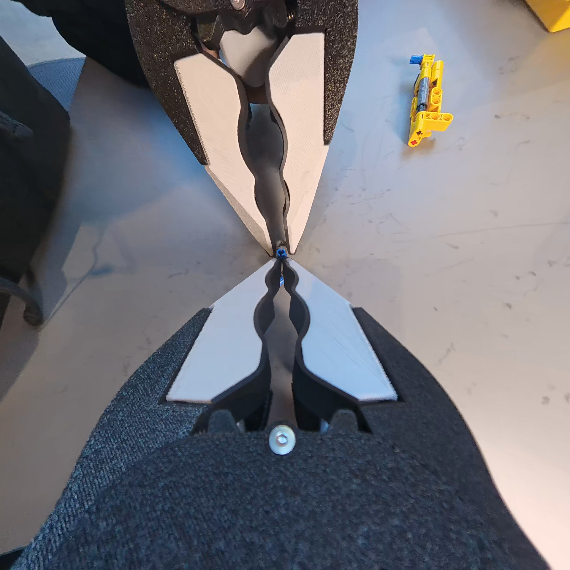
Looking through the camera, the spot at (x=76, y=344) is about 17 centimetres away.
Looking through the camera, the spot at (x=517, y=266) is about 15 centimetres away.
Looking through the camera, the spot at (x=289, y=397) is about 15 centimetres away.
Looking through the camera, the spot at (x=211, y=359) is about 7 centimetres away.
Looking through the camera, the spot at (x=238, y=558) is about 4 centimetres away.
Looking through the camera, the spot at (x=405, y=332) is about 15 centimetres away.
